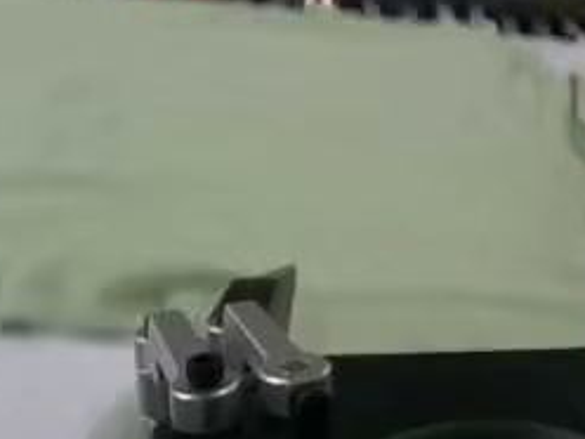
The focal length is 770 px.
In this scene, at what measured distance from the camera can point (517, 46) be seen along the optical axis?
26.27 inches

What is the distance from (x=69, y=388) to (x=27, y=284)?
0.200 feet

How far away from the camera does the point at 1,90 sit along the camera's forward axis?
0.491 meters

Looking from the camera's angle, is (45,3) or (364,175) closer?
(364,175)

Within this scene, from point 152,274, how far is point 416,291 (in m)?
0.103

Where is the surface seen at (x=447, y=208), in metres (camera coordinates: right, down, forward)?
(0.075, -0.005, 0.372)

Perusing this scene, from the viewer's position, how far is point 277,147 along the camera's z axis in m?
0.436

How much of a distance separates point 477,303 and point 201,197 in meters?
0.146

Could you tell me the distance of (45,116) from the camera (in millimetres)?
459

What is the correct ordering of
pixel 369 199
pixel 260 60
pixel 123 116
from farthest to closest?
pixel 260 60
pixel 123 116
pixel 369 199

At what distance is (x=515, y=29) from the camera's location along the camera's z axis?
1559 mm

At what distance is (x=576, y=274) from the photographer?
0.325m

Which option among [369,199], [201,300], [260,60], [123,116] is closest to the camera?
[201,300]

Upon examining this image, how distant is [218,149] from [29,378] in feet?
0.598

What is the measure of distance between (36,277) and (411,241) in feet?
0.490

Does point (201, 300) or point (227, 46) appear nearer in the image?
point (201, 300)

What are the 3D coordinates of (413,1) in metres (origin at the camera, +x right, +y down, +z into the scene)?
(0.265, -0.480, 1.660)

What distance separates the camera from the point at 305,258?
0.333 metres

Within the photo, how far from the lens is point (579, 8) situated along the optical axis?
163.7 centimetres

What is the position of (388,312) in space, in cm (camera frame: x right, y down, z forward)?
(3.7, 3.6, 30.0)

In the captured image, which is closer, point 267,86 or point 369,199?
point 369,199

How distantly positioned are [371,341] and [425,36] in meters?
0.416

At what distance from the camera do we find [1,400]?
0.268 meters
